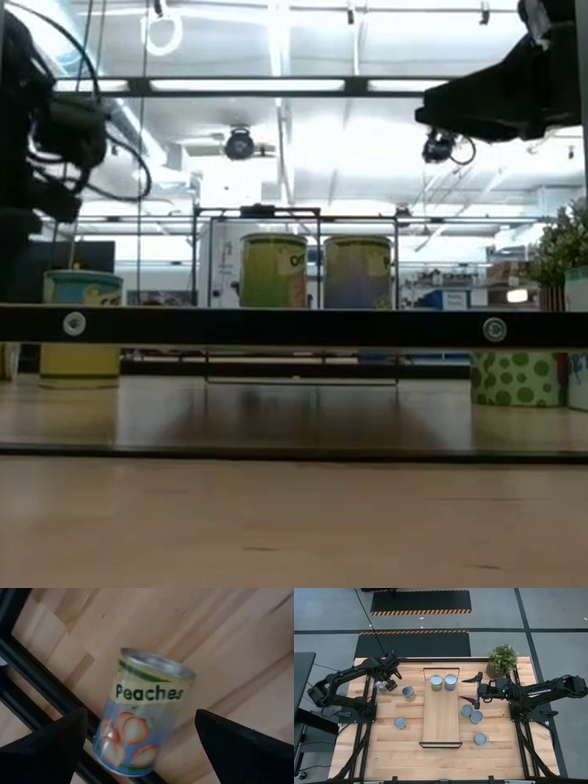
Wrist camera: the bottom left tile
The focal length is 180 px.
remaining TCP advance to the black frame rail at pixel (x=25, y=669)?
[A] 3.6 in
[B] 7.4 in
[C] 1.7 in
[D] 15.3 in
[A]
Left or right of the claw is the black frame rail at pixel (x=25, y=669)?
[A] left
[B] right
[A]
